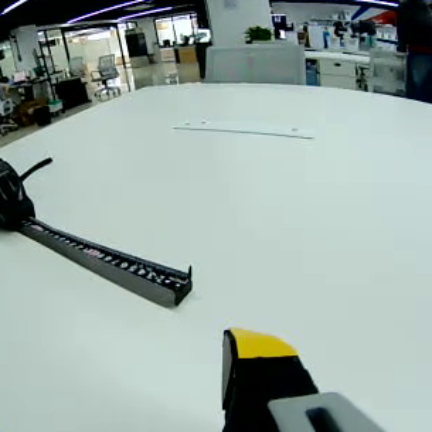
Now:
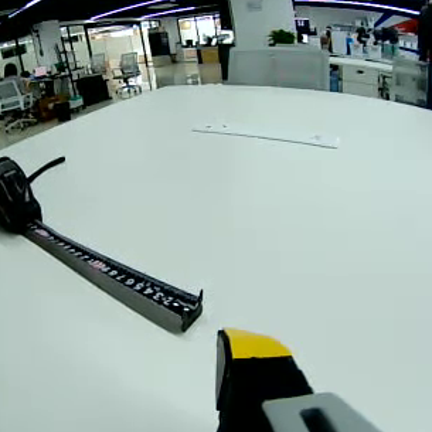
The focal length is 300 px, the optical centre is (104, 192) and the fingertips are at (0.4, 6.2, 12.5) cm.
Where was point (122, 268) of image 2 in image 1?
[116, 253]
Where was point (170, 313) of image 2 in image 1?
[163, 289]
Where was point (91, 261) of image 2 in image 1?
[86, 249]
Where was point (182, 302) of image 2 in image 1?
[174, 279]
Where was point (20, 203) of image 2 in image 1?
[14, 201]
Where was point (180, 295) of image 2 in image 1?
[171, 273]
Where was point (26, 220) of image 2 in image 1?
[20, 217]
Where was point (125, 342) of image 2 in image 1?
[123, 318]
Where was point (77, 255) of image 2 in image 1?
[72, 246]
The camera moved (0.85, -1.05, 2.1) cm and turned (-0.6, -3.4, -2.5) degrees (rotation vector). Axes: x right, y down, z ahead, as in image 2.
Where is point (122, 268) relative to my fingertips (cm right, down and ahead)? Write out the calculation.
Same point in image 1: (116, 253)
Lens distortion: small
Without the rotation = (116, 253) rotated by (0.6, 3.4, 2.5) degrees = (131, 251)
Disparity in y = 251 − 268 = -17 px
Pixels from centre = 251 − 192 = 59 px
Depth = (focal length × move down − pixels from centre × move ahead) ÷ disparity = (300 × (-1.05) − 59 × 2.1) ÷ (-17) = (-315 − 123.9) ÷ (-17) = -438.9 ÷ (-17) = 25.8 cm
Right of the camera ≈ 1.6 cm
Down from the camera ≈ 6.7 cm
From the fingertips = (right, down, depth) − fingertips = (1.6, 6.7, 25.8) − (0.4, 6.2, 12.5) = (1.2, 0.5, 13.3) cm
Would the fingertips close on that exact spot? no
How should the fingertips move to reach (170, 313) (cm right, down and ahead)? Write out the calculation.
Same point in image 1: (163, 289)
Lens distortion: too large to triangulate
Estimated depth ≈ 19.4 cm
Right of the camera ≈ 4.6 cm
Down from the camera ≈ 8.5 cm
From the fingertips = (right, down, depth) − fingertips = (4.6, 8.5, 19.4) − (0.4, 6.2, 12.5) = (4.2, 2.3, 6.9) cm
Would the fingertips close on that exact spot? no
